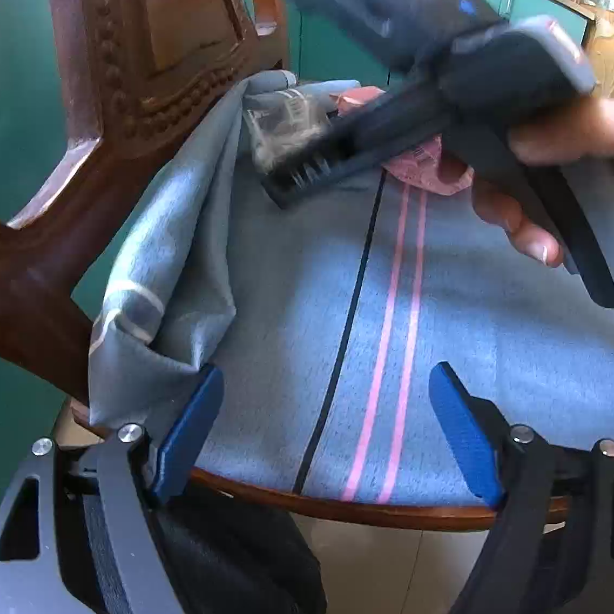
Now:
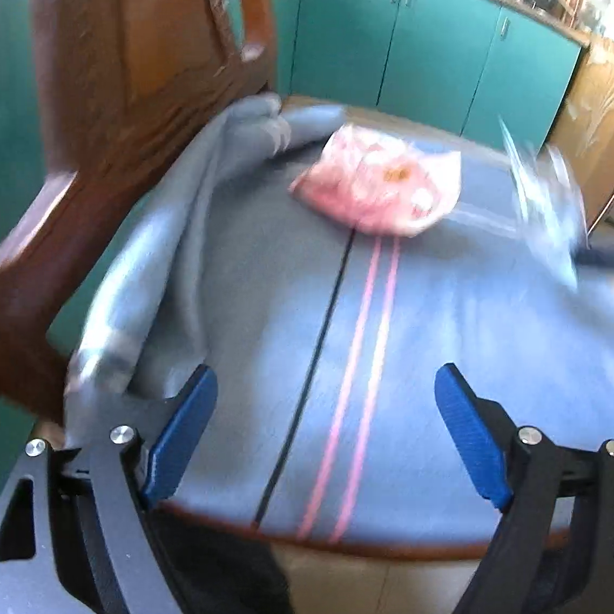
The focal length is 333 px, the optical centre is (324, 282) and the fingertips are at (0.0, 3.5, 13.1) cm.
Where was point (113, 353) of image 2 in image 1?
[137, 308]
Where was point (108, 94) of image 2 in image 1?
[128, 61]
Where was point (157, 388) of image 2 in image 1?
[185, 345]
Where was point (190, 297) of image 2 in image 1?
[217, 255]
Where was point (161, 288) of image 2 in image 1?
[186, 245]
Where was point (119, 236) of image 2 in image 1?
[142, 199]
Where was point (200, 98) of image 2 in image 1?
[217, 71]
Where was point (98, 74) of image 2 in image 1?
[117, 42]
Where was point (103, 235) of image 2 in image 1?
[126, 197]
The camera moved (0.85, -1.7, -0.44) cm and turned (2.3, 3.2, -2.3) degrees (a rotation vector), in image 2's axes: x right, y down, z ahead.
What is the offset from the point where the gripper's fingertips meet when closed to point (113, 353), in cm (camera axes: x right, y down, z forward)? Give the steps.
Same point in image 1: (137, 308)
Lens distortion: too large to triangulate
Estimated depth ~ 12.3 cm
Right of the camera ~ -9.3 cm
Down from the camera ~ 3.2 cm
From the fingertips = (right, down, depth) - fingertips = (-9.3, 3.2, 12.3) - (0.0, 3.5, 13.1) = (-9.3, -0.3, -0.8) cm
Would closing now pinch that exact spot? no
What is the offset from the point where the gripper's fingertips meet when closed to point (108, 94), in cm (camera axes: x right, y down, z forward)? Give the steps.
Same point in image 1: (128, 61)
Lens distortion: too large to triangulate
Estimated depth ~ 13.0 cm
Right of the camera ~ -11.7 cm
Down from the camera ~ -10.1 cm
From the fingertips = (right, down, depth) - fingertips = (-11.7, -10.1, 13.0) - (0.0, 3.5, 13.1) = (-11.7, -13.6, -0.1) cm
Would closing now pinch that exact spot? no
